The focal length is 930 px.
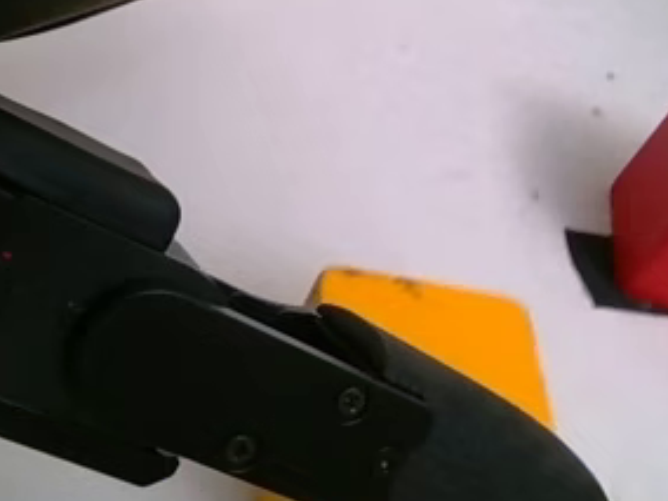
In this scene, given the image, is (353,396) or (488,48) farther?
(488,48)

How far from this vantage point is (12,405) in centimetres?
8.9

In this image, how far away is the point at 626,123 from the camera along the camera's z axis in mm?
330

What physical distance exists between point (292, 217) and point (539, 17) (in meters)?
0.153

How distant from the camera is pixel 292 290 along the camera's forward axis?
0.810 ft

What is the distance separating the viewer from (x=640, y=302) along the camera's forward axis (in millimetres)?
282

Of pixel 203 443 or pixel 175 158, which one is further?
pixel 175 158

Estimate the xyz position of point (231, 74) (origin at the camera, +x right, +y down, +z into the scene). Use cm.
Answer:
(-3.2, -5.5, 28.6)

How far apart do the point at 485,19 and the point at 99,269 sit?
0.923 ft

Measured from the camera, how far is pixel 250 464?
102 millimetres

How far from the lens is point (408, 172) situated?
28.2cm

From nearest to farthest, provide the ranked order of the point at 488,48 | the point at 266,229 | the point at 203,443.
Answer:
the point at 203,443 → the point at 266,229 → the point at 488,48

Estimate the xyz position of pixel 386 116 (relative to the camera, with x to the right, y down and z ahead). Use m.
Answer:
(0.016, -0.042, 0.294)

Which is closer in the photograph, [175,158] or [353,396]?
[353,396]

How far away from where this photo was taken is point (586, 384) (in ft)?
0.848

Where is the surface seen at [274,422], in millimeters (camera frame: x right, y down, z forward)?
(-7, 18, 101)

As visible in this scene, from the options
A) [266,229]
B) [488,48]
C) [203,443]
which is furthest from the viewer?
[488,48]

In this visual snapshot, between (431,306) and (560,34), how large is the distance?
19.7 centimetres

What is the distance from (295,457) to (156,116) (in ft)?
0.591

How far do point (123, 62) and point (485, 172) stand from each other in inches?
4.58

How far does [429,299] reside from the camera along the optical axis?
0.193 metres

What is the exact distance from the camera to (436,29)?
0.331m

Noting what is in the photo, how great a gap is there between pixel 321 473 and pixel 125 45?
8.06 inches
